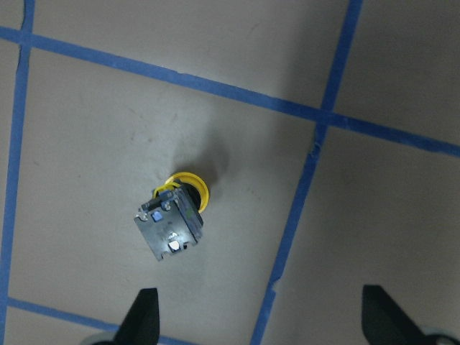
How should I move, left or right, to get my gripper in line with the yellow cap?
left
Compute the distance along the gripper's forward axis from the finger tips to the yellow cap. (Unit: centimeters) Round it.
12
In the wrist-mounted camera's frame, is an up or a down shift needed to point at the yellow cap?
up
